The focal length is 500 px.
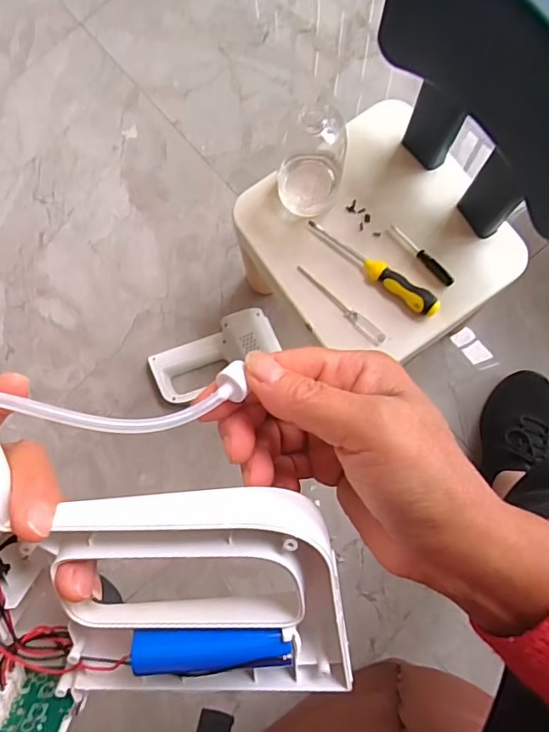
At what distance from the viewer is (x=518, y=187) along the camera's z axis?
0.452 m

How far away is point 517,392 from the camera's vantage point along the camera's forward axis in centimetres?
68.3

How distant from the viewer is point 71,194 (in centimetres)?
83.3

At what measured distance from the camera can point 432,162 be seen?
0.548 metres

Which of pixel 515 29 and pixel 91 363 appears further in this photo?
pixel 91 363

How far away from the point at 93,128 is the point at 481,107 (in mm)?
653

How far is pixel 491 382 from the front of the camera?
0.735 metres

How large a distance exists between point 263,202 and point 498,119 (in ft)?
0.772

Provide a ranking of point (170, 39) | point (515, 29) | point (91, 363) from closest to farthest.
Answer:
point (515, 29) < point (91, 363) < point (170, 39)

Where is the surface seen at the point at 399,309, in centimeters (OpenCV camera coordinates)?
(12.9, -5.8, 52.9)

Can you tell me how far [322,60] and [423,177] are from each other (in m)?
0.412

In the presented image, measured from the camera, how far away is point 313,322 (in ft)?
1.757

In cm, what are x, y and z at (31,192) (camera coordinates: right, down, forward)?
(-40.8, -29.0, 84.1)

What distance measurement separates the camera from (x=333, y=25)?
840mm

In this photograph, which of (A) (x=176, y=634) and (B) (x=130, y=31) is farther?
(B) (x=130, y=31)

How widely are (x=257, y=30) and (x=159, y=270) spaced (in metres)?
0.442

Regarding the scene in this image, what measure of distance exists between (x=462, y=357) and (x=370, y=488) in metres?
0.606

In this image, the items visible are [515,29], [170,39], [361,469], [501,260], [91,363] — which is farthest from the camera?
[170,39]

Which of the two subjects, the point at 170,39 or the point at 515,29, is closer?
the point at 515,29

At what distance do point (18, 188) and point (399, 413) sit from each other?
2.858ft

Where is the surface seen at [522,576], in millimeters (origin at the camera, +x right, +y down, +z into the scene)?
(90, 77, 185)

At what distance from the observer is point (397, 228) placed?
1.798 ft

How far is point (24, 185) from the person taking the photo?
0.843 m
